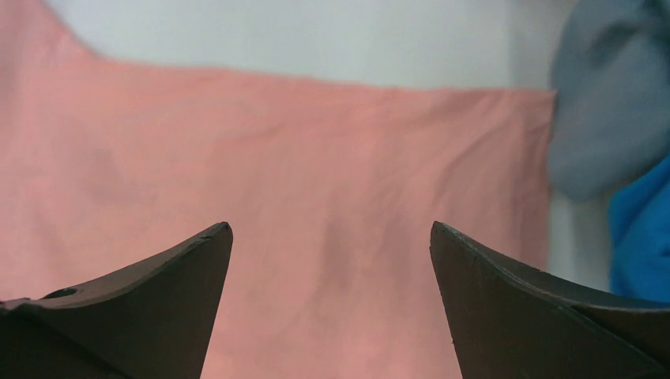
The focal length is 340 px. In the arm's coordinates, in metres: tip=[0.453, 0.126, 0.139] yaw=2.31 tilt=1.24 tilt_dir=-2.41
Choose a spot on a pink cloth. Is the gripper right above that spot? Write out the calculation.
Pink cloth: at (152, 151)
Going straight down, the gripper lands at: (328, 268)
Gap right in the picture ≈ -0.150 m
Gap up in the picture ≈ 0.095 m
Picture right, in the arm's axes = (cos(yaw), sin(yaw)) = (cos(2.31), sin(2.31)) = (-0.674, 0.739)
Picture up, in the arm's axes = (-sin(yaw), cos(yaw)) = (-0.739, -0.674)
Move = gap right × picture right + gap up × picture up = -0.150 × (-0.674, 0.739) + 0.095 × (-0.739, -0.674) = (0.031, -0.175) m
New position = tip + move = (0.453, 0.126) + (0.031, -0.175) = (0.484, -0.049) m
Length of the move = √(0.031² + (-0.175)²) = 0.178 m
Lined up (within 0.02 m)? 0.178 ≥ 0.02, so no
